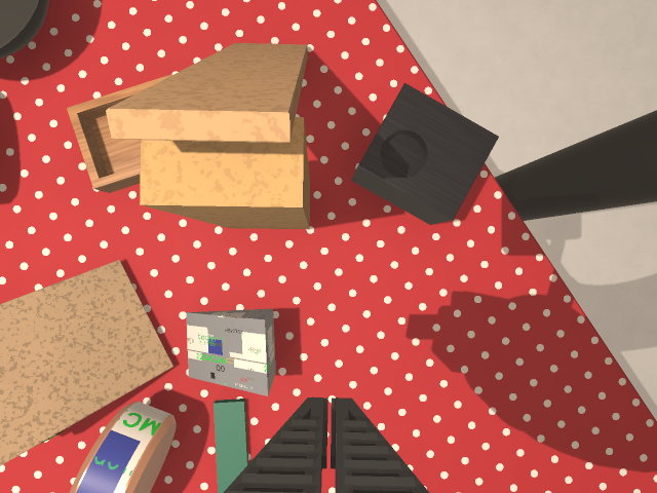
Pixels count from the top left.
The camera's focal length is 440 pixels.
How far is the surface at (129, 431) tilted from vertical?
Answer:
30°
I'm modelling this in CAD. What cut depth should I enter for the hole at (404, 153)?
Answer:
0.4 inches
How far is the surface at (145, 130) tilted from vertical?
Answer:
60°
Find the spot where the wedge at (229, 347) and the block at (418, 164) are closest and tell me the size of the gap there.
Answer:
4.7 inches
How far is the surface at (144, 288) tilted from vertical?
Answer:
90°
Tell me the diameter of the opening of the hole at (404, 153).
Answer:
1.3 inches
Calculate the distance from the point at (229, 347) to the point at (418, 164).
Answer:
7.3 inches
